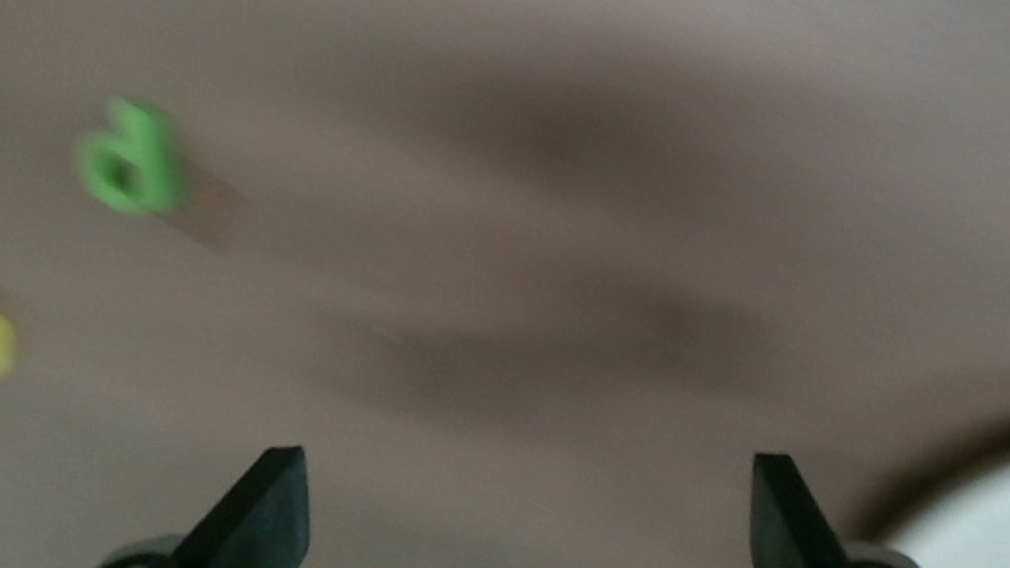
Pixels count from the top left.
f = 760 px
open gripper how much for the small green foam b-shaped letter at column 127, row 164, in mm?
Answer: 32 millimetres
